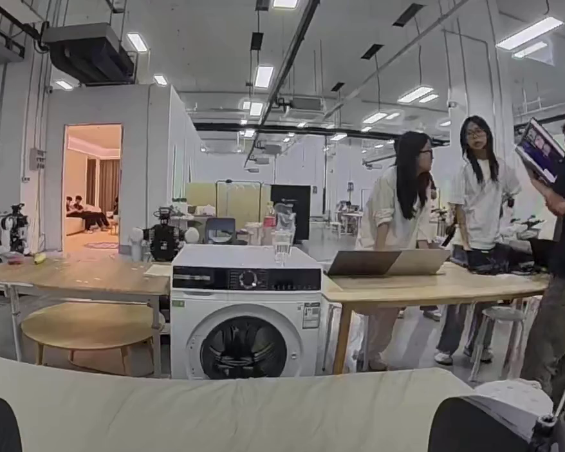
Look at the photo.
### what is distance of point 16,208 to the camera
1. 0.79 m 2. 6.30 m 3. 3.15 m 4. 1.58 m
3. 3.15 m

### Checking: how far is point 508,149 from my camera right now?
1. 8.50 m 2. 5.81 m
2. 5.81 m

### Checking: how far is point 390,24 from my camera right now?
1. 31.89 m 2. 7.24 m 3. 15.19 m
2. 7.24 m

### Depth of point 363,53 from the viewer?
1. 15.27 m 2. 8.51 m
2. 8.51 m

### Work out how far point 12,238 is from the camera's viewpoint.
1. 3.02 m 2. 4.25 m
1. 3.02 m

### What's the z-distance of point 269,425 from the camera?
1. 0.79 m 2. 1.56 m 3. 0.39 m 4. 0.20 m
1. 0.79 m

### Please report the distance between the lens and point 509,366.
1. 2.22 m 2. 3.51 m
1. 2.22 m

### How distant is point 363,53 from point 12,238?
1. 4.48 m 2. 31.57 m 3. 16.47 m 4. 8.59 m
4. 8.59 m

